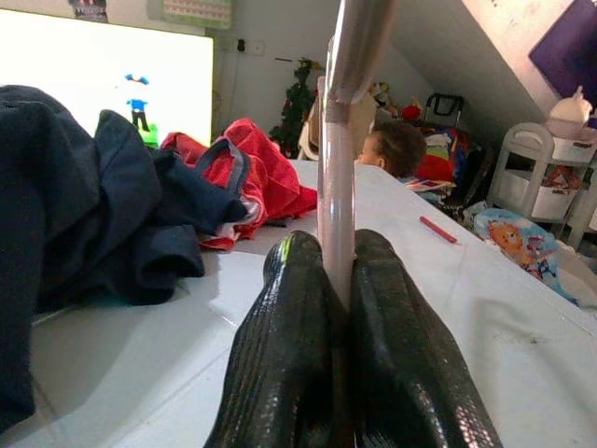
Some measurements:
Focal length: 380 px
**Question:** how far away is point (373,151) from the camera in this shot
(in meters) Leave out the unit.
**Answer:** 1.070

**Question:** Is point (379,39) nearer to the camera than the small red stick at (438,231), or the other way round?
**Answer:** point (379,39)

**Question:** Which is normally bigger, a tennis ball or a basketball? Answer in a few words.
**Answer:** A basketball

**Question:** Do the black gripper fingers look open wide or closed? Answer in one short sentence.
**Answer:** The fingers look closed or nearly closed.

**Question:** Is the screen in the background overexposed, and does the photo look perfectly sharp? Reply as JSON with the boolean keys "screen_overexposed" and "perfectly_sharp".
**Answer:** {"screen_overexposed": true, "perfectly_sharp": false}

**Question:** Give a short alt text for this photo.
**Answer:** Gripper over a white surface in a cluttered room

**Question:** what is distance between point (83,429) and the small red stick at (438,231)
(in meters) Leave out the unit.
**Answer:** 0.420

